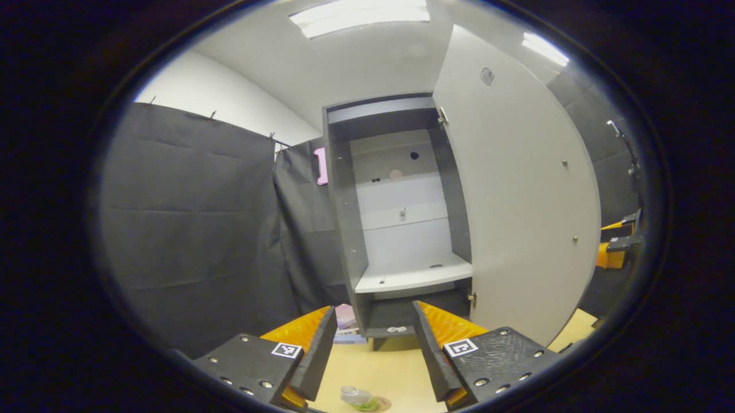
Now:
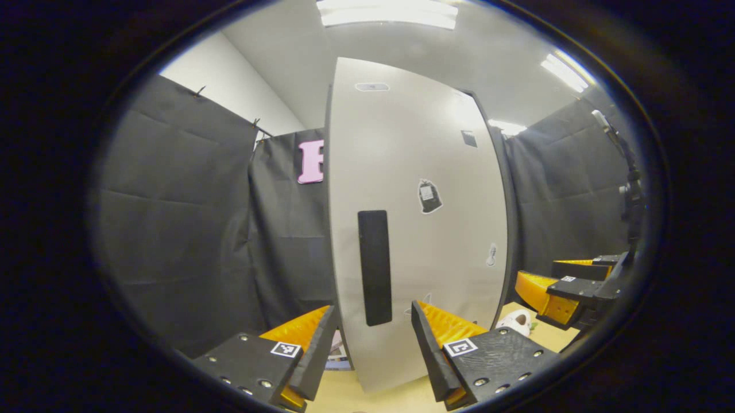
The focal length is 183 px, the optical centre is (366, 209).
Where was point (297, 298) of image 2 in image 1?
[325, 285]
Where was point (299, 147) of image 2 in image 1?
[314, 154]
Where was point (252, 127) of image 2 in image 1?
[269, 140]
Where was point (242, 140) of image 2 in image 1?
[262, 153]
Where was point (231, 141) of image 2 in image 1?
[252, 156]
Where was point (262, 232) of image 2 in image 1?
[292, 230]
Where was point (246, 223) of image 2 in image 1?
[277, 223]
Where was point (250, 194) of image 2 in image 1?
[277, 199]
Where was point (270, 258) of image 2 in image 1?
[300, 251]
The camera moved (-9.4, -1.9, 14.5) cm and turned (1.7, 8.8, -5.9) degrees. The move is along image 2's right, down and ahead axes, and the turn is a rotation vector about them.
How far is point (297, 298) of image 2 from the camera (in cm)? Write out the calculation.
In image 1: (325, 285)
Lens distortion: too large to triangulate
Estimated depth ≈ 85.3 cm
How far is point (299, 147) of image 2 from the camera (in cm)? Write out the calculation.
In image 1: (314, 154)
Lens distortion: too large to triangulate
Estimated depth ≈ 109.6 cm
